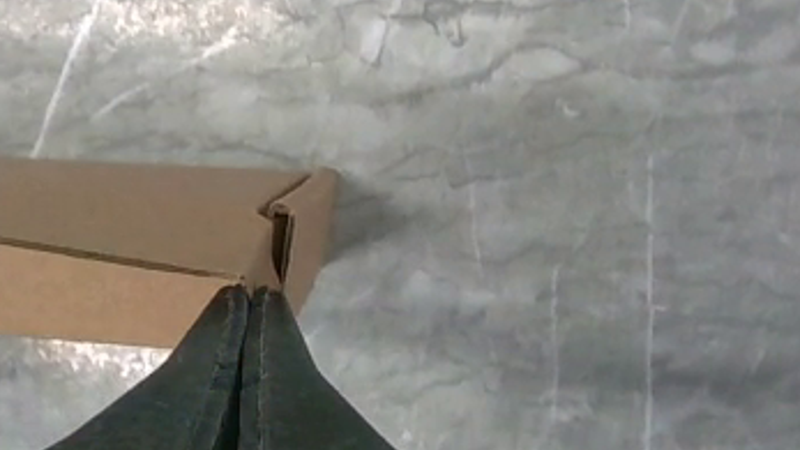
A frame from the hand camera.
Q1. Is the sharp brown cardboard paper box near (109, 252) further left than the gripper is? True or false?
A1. True

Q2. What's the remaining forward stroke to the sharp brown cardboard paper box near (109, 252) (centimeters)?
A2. The sharp brown cardboard paper box near (109, 252): 1.1 cm.

